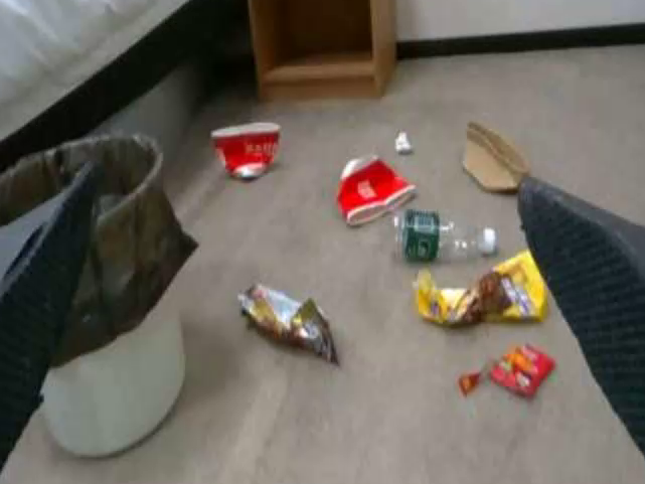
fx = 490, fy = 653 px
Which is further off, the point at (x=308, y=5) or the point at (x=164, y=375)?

The point at (x=308, y=5).

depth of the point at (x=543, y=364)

65.6 cm.

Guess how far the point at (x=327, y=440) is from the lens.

61.4 cm.

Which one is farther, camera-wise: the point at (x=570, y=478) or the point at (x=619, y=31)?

The point at (x=619, y=31).

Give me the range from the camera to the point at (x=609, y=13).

147.2 cm.

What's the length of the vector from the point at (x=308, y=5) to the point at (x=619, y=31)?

92.7 cm.

